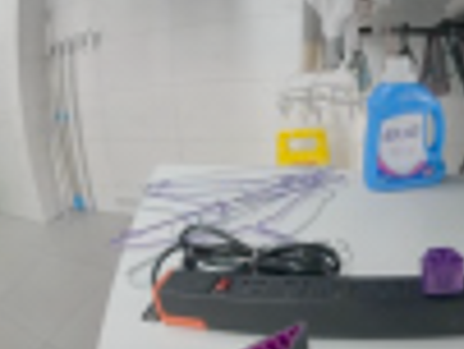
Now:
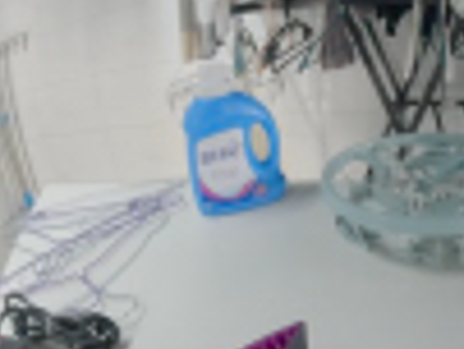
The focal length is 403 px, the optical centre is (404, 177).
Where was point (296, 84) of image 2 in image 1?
hidden
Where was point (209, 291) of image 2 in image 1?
[413, 237]
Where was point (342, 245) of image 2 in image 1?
out of view
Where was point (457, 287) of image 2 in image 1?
out of view
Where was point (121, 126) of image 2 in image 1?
[200, 138]
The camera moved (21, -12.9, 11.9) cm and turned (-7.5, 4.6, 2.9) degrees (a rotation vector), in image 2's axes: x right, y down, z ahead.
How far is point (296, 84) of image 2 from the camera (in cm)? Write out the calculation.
In image 1: hidden, so can't triangulate
Depth ~ 165.9 cm
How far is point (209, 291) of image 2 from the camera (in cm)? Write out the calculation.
In image 1: (413, 237)
Lens distortion: too large to triangulate
Depth ~ 43.5 cm
